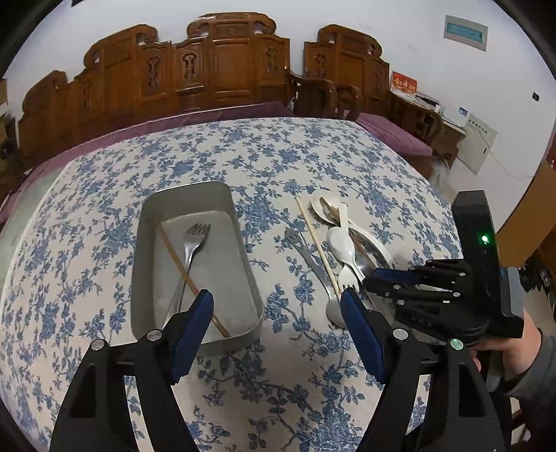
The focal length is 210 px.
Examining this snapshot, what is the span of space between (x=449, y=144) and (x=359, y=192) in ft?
4.985

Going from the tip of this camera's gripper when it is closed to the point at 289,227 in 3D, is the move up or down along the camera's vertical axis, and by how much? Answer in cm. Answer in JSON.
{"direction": "up", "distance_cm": 4.8}

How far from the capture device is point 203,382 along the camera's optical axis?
0.535 ft

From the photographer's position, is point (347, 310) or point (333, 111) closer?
point (347, 310)

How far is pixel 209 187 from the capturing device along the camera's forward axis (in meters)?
0.282

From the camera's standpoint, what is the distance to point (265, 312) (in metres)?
0.221

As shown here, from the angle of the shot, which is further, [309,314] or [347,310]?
[309,314]

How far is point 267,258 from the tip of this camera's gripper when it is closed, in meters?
0.138

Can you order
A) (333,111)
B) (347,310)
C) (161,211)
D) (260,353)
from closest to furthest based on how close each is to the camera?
(347,310) → (260,353) → (161,211) → (333,111)

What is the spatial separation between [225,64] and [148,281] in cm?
125.9

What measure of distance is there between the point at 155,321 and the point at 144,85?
4.314 feet

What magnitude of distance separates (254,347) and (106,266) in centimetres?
23.4

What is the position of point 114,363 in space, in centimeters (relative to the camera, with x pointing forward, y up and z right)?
(5.3, -4.9, -6.3)

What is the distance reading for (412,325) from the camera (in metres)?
0.141

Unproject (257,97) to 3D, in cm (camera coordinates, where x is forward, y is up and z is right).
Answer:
(107.1, 82.7, -12.1)

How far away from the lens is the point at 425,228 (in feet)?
1.094

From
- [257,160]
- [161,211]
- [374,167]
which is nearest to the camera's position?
[161,211]

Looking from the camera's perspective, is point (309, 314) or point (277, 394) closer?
point (277, 394)

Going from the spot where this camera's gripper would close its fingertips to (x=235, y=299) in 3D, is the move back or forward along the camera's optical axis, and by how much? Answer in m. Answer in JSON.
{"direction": "forward", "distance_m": 0.096}

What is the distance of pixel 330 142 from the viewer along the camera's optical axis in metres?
0.532

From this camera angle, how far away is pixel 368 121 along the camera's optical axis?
1.048 meters

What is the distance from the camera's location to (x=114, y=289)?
21.1cm

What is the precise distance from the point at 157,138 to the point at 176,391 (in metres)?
0.613

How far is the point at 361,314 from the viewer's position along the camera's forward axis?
3.46 inches

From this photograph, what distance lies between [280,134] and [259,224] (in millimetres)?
344

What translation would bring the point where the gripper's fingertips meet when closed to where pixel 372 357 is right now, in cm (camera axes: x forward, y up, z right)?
(-6.4, -1.1, 3.7)

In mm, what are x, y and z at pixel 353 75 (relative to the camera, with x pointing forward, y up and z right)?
(1097, 1113, 521)
